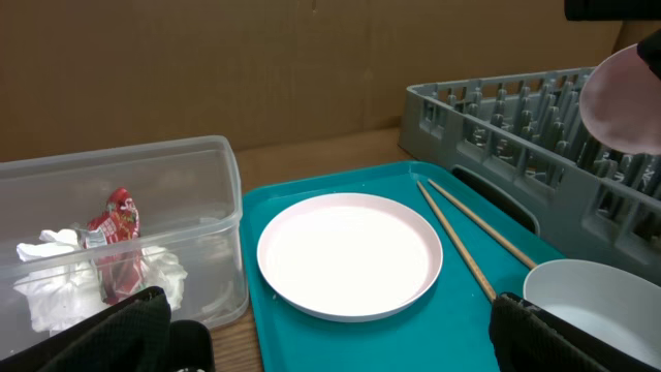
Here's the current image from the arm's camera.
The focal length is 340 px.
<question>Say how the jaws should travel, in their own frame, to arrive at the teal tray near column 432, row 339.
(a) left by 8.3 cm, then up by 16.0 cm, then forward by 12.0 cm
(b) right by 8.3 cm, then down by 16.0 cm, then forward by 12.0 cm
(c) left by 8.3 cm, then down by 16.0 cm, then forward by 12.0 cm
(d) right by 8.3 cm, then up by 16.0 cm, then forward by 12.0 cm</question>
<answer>b</answer>
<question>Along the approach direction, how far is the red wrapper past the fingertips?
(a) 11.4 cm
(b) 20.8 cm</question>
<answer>b</answer>
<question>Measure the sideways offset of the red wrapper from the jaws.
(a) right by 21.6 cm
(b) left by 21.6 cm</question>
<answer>b</answer>
